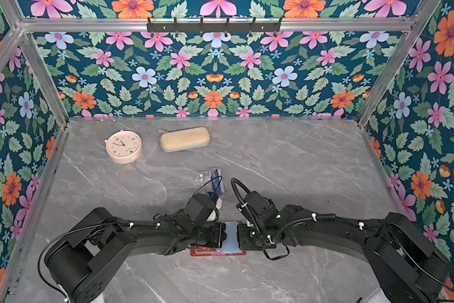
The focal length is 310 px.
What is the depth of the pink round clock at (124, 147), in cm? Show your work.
Actual size ≈ 12.8 cm
Endpoints: (106, 147), (141, 147)
Size in pixels = 141 - 106 = 35 px
Distance = focal length * actual size / size in pixels = 310 * 12.8 / 35 = 113.4 cm
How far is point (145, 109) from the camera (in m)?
1.238
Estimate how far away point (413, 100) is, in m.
0.987
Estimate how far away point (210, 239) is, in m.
0.821
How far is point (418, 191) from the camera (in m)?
0.973
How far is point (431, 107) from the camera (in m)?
0.908
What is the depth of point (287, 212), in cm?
67.7
